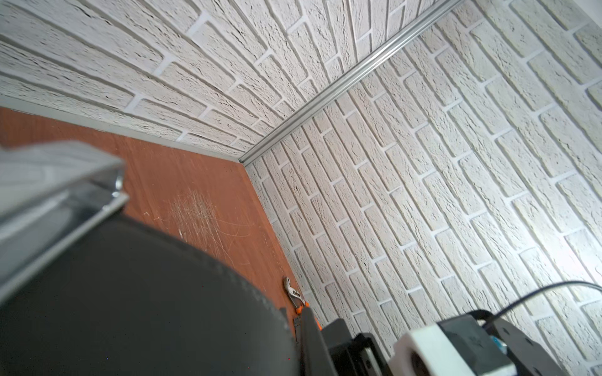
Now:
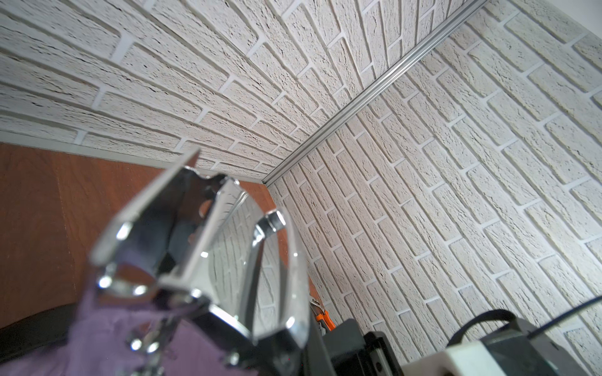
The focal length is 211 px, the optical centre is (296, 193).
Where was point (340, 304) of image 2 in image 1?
[321, 294]
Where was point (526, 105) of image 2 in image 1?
[523, 93]
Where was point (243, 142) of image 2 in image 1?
[217, 110]
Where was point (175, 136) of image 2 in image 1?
[125, 91]
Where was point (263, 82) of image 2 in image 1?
[246, 32]
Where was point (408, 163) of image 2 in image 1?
[399, 147]
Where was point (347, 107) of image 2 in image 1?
[338, 81]
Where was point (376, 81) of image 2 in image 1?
[371, 54]
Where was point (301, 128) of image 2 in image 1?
[286, 101]
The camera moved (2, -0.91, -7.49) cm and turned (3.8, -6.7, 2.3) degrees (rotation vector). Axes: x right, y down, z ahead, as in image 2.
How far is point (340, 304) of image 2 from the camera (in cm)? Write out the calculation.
Same point in image 1: (321, 294)
Lens distortion: small, but non-square pixels can throw off triangulation
Estimated depth ≈ 73.5 cm
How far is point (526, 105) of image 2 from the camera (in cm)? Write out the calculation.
Same point in image 1: (523, 93)
Lens distortion: small
Corrected for the turn = (523, 93) rotated by (-3.8, 6.7, -2.3) degrees = (570, 86)
Shift in x = 570 − 526 = 44 px
Pixels from centre = 570 − 296 = 274 px
Depth = (focal length × move right − pixels from centre × move ahead) / shift = (211 × 2 − 274 × (-7.49)) / 44 = (422 − (-2052.26)) / 44 = 2474.26 / 44 = 56.2 cm
